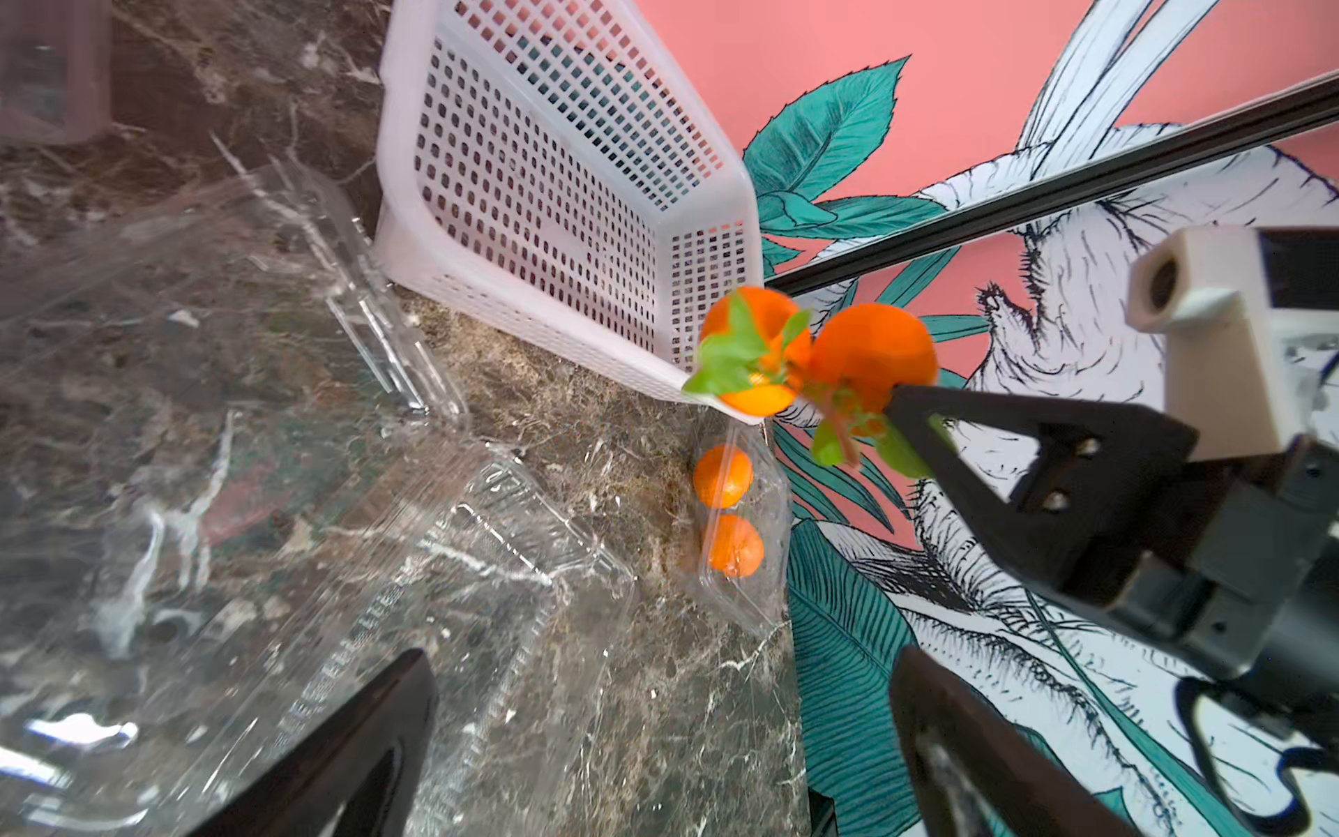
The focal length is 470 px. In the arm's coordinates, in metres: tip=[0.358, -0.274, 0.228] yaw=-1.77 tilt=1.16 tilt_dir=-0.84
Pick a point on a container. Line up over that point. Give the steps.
Container: pixel (262, 518)
Where the gripper would land: (278, 630)
Gap right in the image ≈ -0.016 m
Gap up in the image ≈ 0.045 m
Image right, in the arm's axes = (cos(yaw), sin(yaw)) = (cos(-1.77), sin(-1.77)) = (-0.198, -0.980)
Image up, in the arm's axes = (-sin(yaw), cos(yaw)) = (0.980, -0.198)
Move = gap right × image right + gap up × image up = -0.016 × (-0.198, -0.980) + 0.045 × (0.980, -0.198) = (0.047, 0.007) m
Target = tip + move = (0.358, -0.274) + (0.047, 0.007) = (0.405, -0.267) m
Length of the move = √(0.047² + 0.007²) = 0.048 m
Already lined up (within 0.02 m)? 0.048 ≥ 0.02, so no
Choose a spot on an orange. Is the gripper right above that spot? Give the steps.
Orange: pixel (722, 475)
Where the gripper would land: (278, 630)
Gap right in the image ≈ 0.306 m
Gap up in the image ≈ 0.114 m
Image right, in the arm's axes = (cos(yaw), sin(yaw)) = (cos(-1.77), sin(-1.77)) = (-0.198, -0.980)
Image up, in the arm's axes = (-sin(yaw), cos(yaw)) = (0.980, -0.198)
Move = gap right × image right + gap up × image up = 0.306 × (-0.198, -0.980) + 0.114 × (0.980, -0.198) = (0.051, -0.322) m
Target = tip + move = (0.358, -0.274) + (0.051, -0.322) = (0.409, -0.596) m
Length of the move = √(0.051² + (-0.322)²) = 0.326 m
Lined up (within 0.02 m)? 0.326 ≥ 0.02, so no
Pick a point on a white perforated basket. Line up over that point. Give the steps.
White perforated basket: pixel (569, 213)
Where the gripper would land: (278, 630)
Gap right in the image ≈ 0.132 m
Gap up in the image ≈ 0.301 m
Image right, in the arm's axes = (cos(yaw), sin(yaw)) = (cos(-1.77), sin(-1.77)) = (-0.198, -0.980)
Image up, in the arm's axes = (-sin(yaw), cos(yaw)) = (0.980, -0.198)
Move = gap right × image right + gap up × image up = 0.132 × (-0.198, -0.980) + 0.301 × (0.980, -0.198) = (0.269, -0.189) m
Target = tip + move = (0.358, -0.274) + (0.269, -0.189) = (0.627, -0.463) m
Length of the move = √(0.269² + (-0.189)²) = 0.329 m
Already lined up (within 0.02 m)? 0.329 ≥ 0.02, so no
